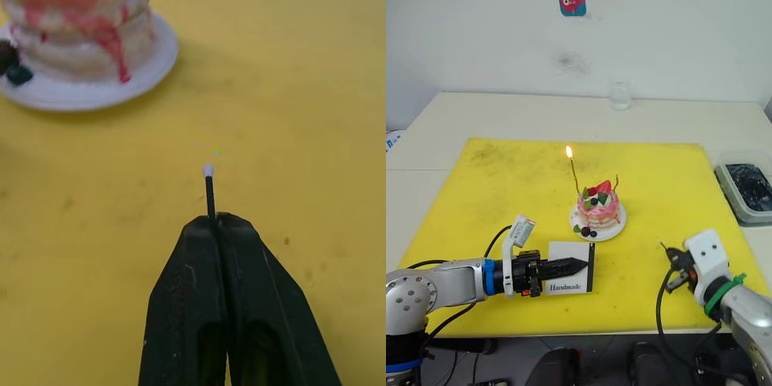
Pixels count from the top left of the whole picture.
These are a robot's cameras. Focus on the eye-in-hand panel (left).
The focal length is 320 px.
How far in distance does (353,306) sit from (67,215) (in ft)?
0.43

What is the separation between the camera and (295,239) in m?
0.14

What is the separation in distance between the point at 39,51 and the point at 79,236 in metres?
0.11

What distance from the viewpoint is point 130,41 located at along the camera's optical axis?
17.3 centimetres

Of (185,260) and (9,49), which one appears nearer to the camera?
(185,260)

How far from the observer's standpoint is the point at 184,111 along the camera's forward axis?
0.19 meters

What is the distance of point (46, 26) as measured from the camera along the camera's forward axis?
0.15 meters

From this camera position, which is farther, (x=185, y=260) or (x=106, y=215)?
(x=106, y=215)

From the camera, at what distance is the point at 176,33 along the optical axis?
9.19 inches

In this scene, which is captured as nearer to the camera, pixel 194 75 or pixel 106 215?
pixel 106 215

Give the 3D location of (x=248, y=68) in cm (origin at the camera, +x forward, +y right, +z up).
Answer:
(21.5, 3.8, 8.6)

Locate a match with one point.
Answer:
[208,191]

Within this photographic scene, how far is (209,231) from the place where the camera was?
80mm

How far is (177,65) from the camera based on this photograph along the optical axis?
21.2 cm

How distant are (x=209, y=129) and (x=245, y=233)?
0.11m

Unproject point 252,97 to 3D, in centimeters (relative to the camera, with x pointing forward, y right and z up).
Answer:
(19.8, 3.7, 6.1)

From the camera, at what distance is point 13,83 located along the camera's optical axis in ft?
0.58

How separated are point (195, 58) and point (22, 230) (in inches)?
6.22
